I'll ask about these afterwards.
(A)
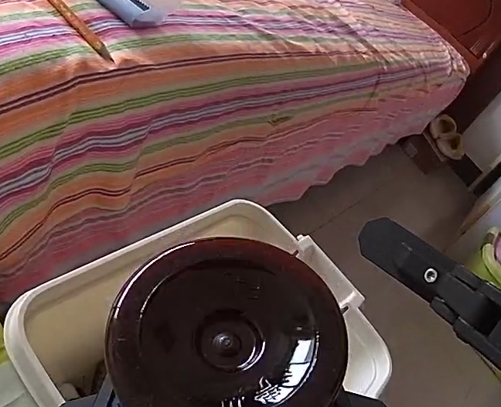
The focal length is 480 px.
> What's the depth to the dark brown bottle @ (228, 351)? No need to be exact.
0.09 meters
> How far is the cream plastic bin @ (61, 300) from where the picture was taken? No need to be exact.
0.22 meters
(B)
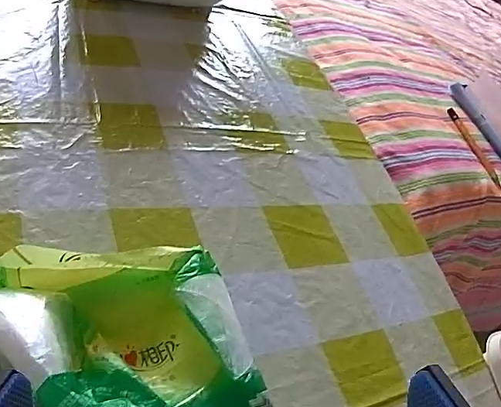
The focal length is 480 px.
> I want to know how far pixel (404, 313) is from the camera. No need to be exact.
0.34 meters
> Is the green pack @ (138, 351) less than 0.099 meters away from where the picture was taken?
no
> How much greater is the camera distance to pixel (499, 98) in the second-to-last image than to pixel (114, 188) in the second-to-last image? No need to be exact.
1.43 meters
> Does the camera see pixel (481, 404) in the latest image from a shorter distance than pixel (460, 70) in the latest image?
yes
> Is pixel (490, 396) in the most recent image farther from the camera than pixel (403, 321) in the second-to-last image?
no
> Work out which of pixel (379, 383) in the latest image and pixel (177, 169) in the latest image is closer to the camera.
pixel (379, 383) in the latest image
